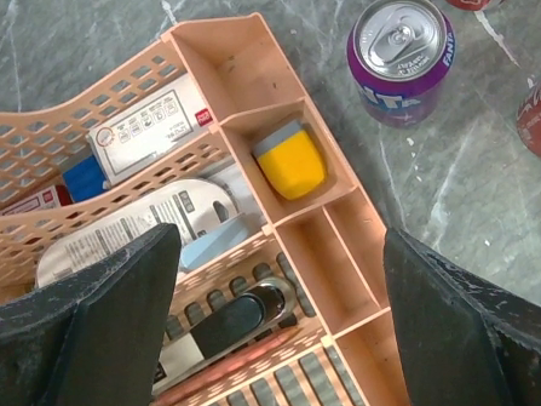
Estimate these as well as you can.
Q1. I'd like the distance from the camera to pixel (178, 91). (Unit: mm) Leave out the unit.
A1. 391

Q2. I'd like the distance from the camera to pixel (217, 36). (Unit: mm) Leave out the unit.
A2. 378

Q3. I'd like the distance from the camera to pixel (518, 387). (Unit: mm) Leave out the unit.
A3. 71

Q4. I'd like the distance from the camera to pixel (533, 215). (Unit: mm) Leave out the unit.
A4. 352

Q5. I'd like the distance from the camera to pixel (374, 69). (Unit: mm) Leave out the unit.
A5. 277

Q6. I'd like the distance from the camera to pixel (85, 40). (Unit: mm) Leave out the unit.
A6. 466

